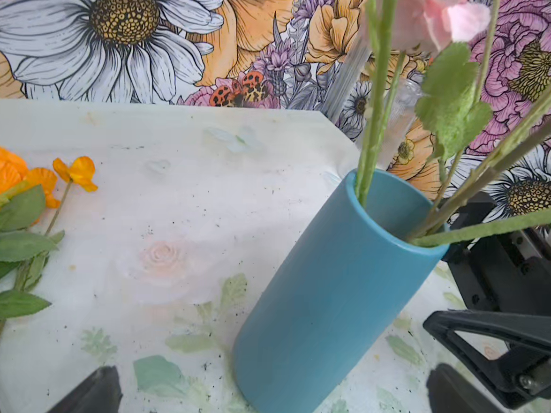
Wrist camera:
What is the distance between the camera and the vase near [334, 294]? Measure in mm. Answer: 193
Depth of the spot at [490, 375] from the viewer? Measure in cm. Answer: 19.5
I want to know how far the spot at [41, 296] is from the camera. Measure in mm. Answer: 289
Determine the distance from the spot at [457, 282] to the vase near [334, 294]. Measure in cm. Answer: 14.8
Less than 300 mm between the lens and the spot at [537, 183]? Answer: No.
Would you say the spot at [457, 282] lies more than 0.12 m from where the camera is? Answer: Yes.
